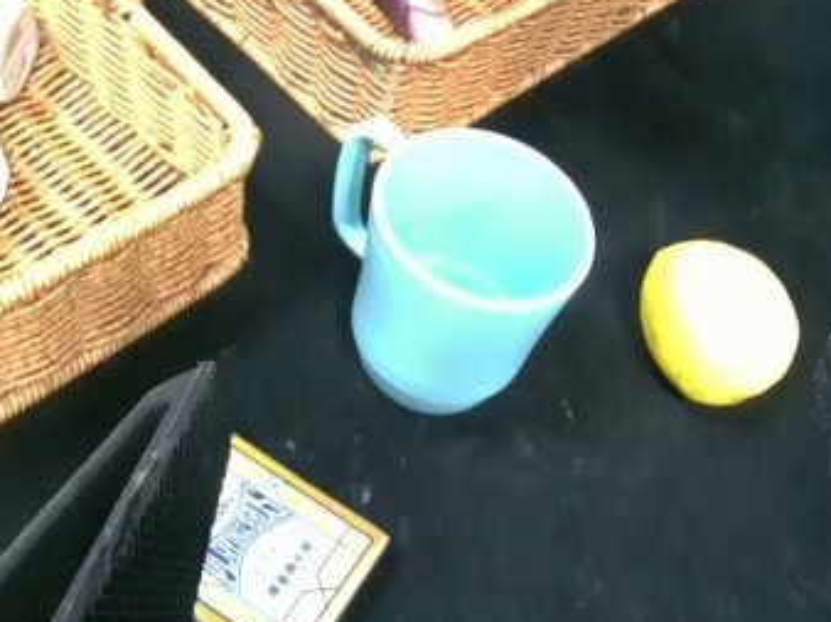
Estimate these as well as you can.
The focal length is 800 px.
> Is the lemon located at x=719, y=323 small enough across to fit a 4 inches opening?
Yes.
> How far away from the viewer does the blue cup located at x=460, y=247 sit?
13.1 inches.
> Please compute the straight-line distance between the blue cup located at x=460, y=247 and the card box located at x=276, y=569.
5.9 inches.
